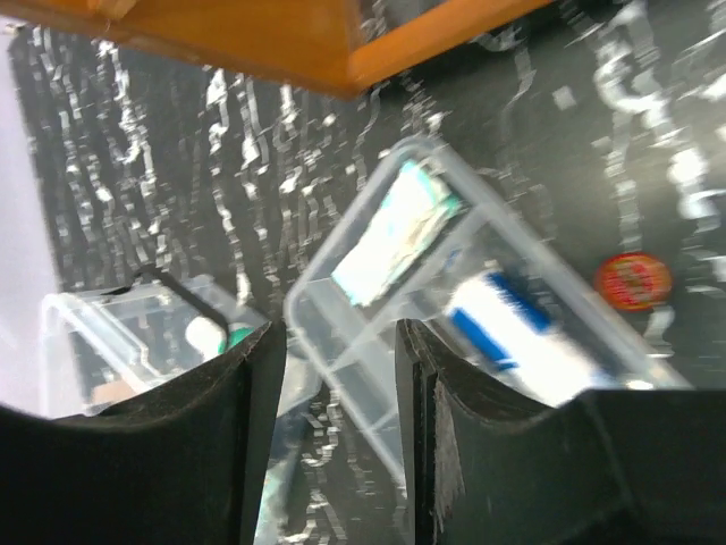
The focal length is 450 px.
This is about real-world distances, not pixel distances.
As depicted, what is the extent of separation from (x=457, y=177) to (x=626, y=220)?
8.5cm

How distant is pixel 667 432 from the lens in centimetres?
3.2

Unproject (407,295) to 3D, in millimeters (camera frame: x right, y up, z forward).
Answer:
(27, -12, 273)

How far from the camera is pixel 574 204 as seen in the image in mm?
211

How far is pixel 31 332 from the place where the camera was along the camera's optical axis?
1.935 ft

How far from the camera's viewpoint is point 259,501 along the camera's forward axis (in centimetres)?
11.2

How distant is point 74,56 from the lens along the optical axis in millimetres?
478

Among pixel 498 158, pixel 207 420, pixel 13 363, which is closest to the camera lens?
pixel 207 420

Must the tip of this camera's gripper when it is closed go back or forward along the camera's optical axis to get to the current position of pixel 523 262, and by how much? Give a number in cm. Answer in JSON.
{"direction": "forward", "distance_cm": 8.0}

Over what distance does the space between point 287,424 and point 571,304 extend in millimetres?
225

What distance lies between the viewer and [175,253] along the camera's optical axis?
1.367ft

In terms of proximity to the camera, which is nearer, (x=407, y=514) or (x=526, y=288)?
(x=526, y=288)

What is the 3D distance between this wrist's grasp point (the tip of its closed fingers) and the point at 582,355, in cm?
12.6

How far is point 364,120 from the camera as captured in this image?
0.273m

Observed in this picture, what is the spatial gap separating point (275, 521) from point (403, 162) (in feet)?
1.033

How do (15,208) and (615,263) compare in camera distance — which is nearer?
(615,263)

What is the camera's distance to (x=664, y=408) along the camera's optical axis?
0.109ft

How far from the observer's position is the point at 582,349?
0.218 metres

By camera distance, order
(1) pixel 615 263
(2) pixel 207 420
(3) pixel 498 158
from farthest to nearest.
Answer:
(3) pixel 498 158 > (1) pixel 615 263 > (2) pixel 207 420

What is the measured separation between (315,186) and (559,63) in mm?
162

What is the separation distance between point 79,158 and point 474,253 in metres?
0.479

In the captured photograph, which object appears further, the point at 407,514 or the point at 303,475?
the point at 303,475

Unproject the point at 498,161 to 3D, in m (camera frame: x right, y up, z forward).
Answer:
(0.069, 0.059, 0.229)

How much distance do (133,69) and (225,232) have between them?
0.193 meters

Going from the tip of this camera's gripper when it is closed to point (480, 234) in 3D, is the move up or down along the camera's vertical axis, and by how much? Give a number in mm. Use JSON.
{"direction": "up", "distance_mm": 40}

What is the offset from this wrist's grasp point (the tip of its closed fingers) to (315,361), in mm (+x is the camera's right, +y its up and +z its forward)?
(-27, -45, 174)

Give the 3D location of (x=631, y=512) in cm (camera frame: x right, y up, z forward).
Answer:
(2.0, -1.8, 3.3)
